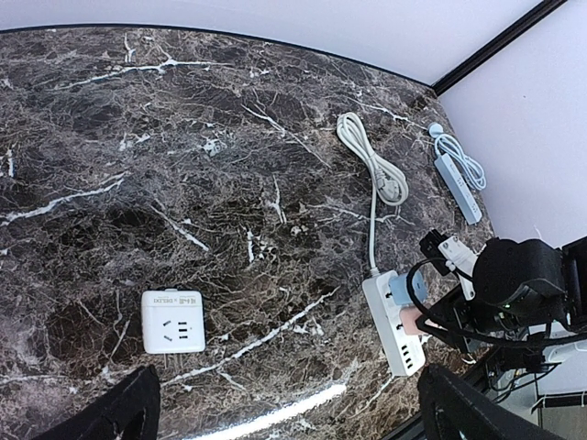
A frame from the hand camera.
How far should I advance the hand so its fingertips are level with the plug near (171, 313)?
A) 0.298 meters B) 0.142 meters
B

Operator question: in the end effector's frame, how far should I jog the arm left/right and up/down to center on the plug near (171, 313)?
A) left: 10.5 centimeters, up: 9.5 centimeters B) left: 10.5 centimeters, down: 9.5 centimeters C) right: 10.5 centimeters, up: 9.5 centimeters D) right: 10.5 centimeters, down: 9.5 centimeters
B

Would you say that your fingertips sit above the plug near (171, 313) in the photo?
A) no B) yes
A

